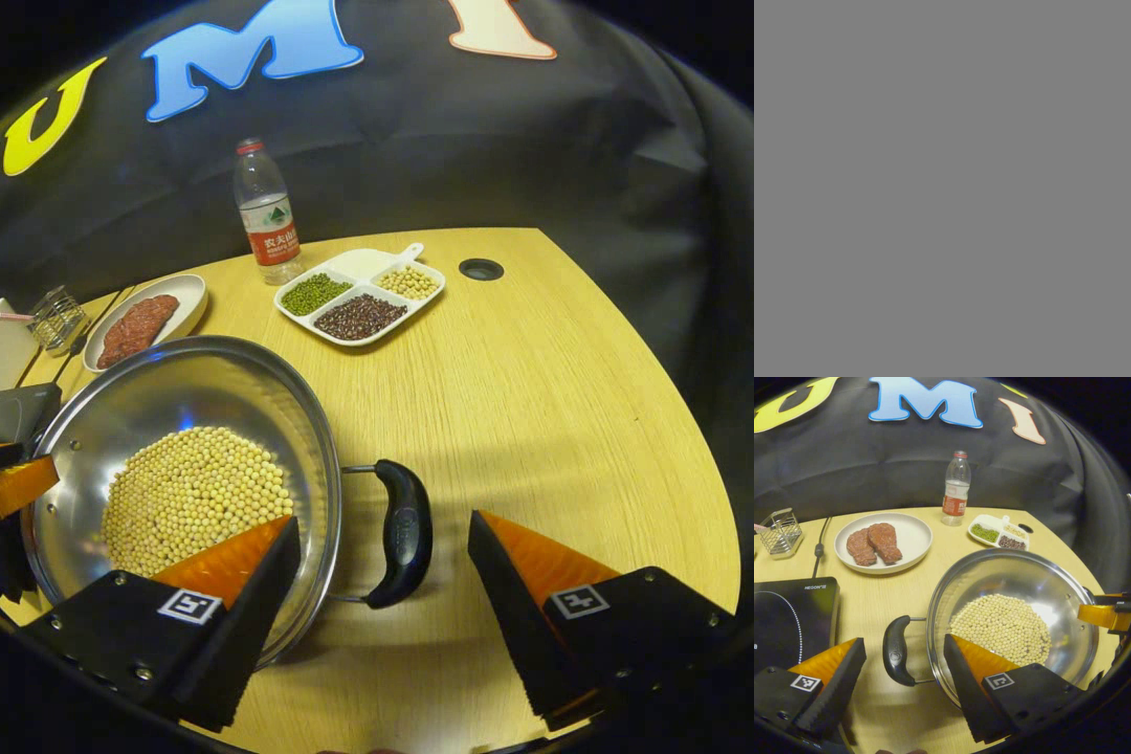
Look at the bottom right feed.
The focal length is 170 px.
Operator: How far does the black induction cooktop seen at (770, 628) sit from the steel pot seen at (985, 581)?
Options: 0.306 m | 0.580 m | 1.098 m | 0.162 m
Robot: 0.306 m
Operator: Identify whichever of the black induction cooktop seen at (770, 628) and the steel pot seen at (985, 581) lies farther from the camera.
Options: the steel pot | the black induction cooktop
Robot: the steel pot
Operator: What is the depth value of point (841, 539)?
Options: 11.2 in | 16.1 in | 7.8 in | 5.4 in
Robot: 11.2 in
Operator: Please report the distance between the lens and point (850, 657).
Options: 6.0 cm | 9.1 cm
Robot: 9.1 cm
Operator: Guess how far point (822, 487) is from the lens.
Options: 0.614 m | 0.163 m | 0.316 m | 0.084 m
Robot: 0.316 m
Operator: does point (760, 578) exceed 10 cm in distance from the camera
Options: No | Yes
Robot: Yes
